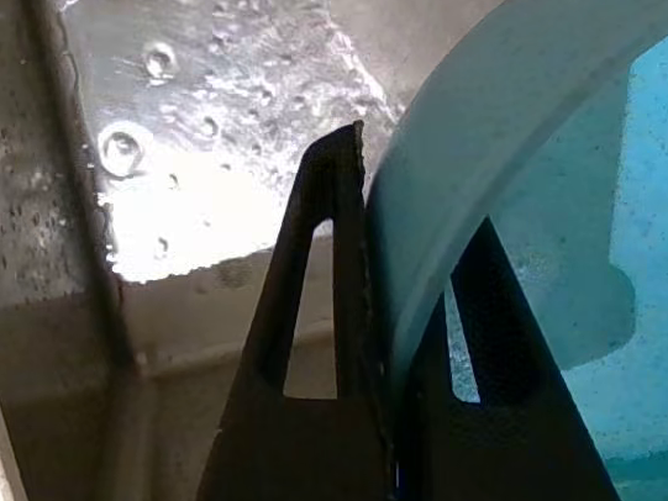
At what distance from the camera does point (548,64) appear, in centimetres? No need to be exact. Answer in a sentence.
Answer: In camera coordinates, point (548,64) has a depth of 8 cm.
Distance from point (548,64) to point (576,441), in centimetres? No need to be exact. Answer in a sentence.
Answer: The real-world distance between point (576,441) and point (548,64) is approximately 4 cm.
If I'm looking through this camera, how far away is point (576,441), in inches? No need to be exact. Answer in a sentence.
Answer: Measured from the camera, point (576,441) is 3 in away.
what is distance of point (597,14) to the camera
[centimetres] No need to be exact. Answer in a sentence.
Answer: Point (597,14) lies at roughly 8 cm from the camera.
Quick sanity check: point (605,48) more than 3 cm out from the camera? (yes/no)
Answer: yes
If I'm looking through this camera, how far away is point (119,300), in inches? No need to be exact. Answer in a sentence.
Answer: Point (119,300) lies at roughly 16 in from the camera.
